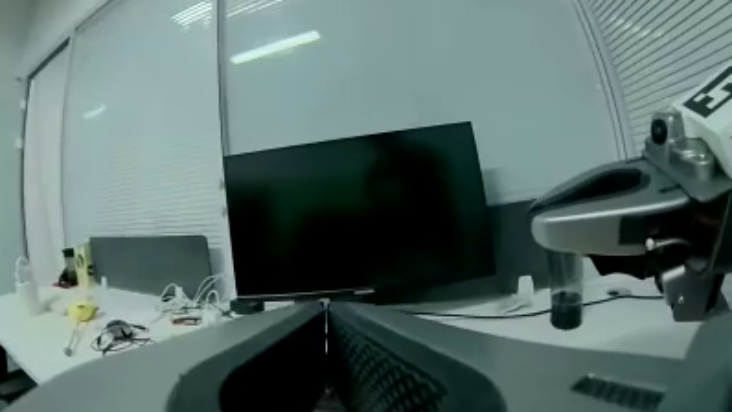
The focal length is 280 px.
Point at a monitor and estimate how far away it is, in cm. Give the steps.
Pixel: (387, 212)
Edges: (346, 138), (367, 291)
Apparent span = √((367 - 346)² + (291 - 138)²) = 154 px
Actual span ≈ 35.1 cm
Depth = focal length × actual span / apparent span = 280 × 35.1 / 154 = 63.8 cm
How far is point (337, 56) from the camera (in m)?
0.856
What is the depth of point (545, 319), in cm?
47.6
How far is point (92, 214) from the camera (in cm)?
117.4
